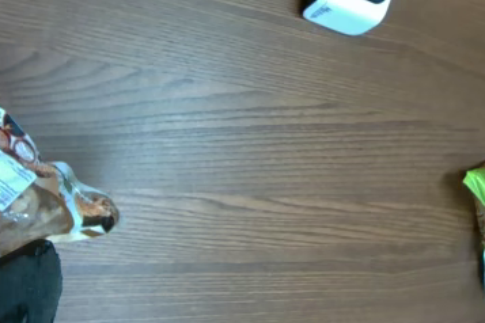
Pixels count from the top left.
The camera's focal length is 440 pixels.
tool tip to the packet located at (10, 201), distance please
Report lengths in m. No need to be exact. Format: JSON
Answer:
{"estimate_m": 0.31}
